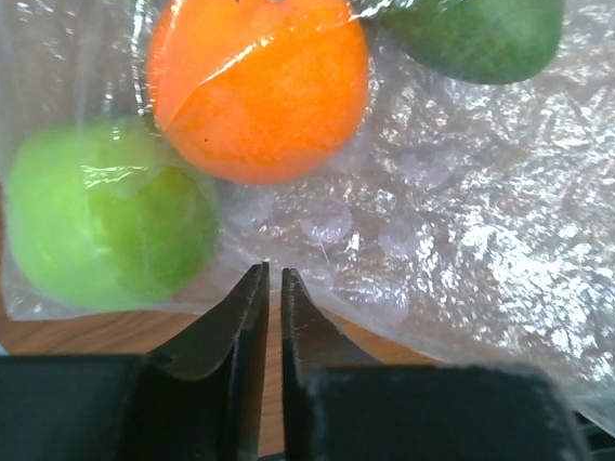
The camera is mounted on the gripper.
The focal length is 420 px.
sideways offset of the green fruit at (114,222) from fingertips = left by 2.1in
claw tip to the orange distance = 2.9in
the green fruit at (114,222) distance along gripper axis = 0.3in
